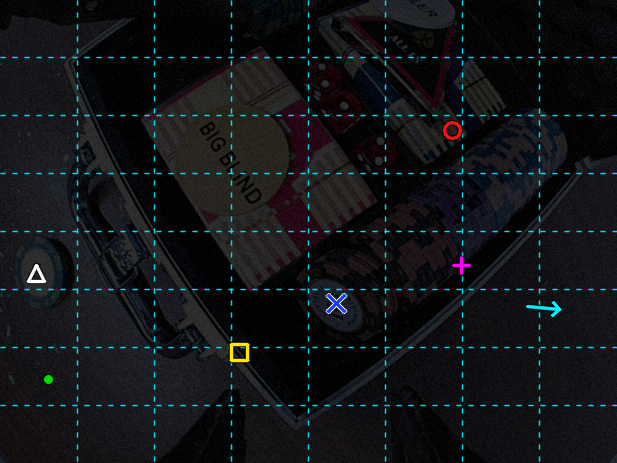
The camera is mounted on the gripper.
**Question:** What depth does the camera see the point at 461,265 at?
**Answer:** 126 mm.

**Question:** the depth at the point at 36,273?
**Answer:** 132 mm.

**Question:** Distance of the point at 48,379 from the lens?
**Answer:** 133 mm.

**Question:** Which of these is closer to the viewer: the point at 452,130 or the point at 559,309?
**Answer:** The point at 452,130.

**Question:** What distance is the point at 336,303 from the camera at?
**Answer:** 130 mm.

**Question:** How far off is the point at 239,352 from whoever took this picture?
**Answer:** 117 mm.

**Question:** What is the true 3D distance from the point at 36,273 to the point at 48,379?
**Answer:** 64 mm.

